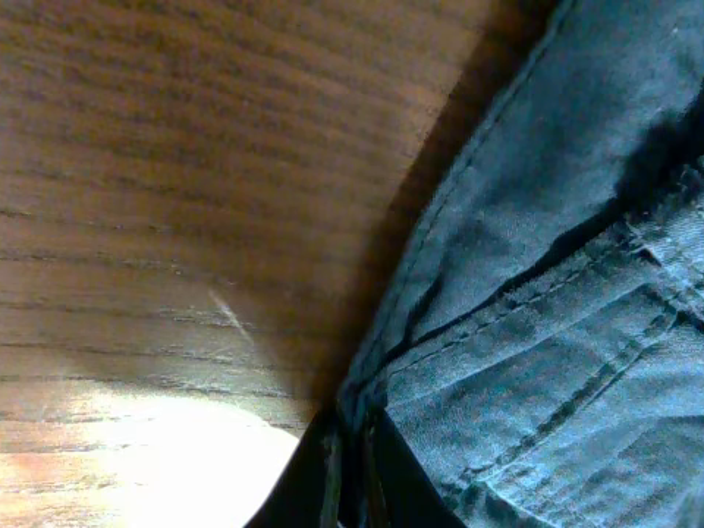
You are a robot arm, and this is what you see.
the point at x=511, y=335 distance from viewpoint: 10cm.
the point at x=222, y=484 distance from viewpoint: 10cm.
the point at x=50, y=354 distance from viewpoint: 7cm.
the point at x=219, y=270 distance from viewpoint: 7cm.
